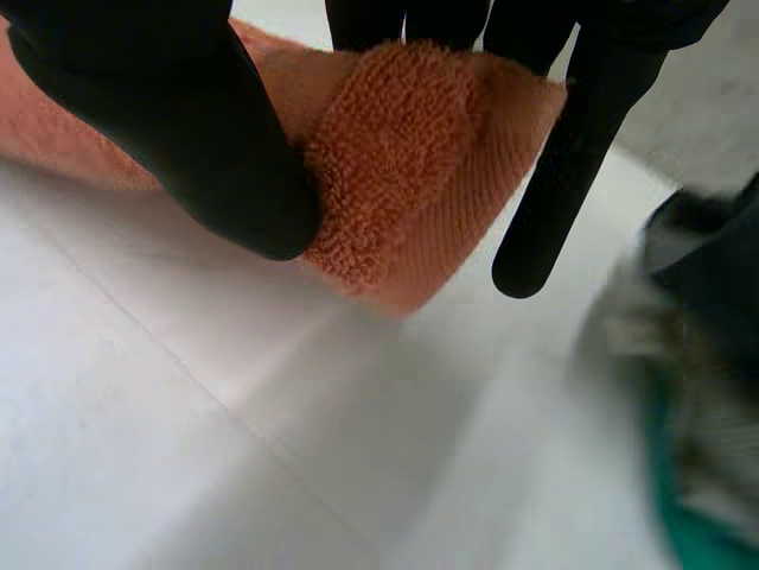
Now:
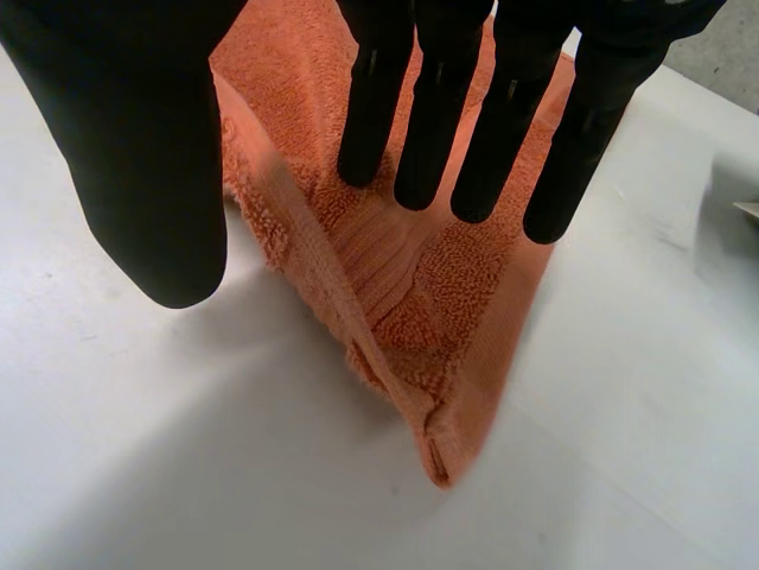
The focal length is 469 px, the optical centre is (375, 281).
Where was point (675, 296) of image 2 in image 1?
[536, 411]
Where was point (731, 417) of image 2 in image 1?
[553, 532]
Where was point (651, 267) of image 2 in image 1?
[522, 382]
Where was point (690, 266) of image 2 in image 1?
[561, 378]
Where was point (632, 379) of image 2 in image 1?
[471, 498]
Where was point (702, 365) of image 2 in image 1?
[542, 481]
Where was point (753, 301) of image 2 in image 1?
[611, 412]
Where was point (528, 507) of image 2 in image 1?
out of view
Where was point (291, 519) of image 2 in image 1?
out of view
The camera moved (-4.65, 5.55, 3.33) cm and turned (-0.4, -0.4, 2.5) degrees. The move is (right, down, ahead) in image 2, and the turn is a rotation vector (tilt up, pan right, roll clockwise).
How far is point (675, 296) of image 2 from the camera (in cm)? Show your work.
In image 1: (536, 411)
Lens distortion: small
Corrected for the turn = (536, 411) rotated by (0.4, 0.4, -2.5) degrees = (545, 401)
Disparity in x = 545 - 675 = -130 px
Pixels from centre = 545 - 375 = 170 px
Depth = (focal length · move right - pixels from centre · move ahead) / disparity = (469 · (-4.65) - 170 · 3.33) / (-130) = (-2180.85 - 566.1) / (-130) = -2746.95 / (-130) = 21.1 cm
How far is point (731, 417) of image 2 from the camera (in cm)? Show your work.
In image 1: (553, 532)
Lens distortion: small
Corrected for the turn = (553, 532) rotated by (0.4, 0.4, -2.5) degrees = (567, 520)
Disparity in x = 567 - 731 = -164 px
Pixels from centre = 567 - 375 = 192 px
Depth = (focal length · move right - pixels from centre · move ahead) / disparity = (469 · (-4.65) - 192 · 3.33) / (-164) = (-2180.85 - 639.36) / (-164) = -2820.21 / (-164) = 17.2 cm
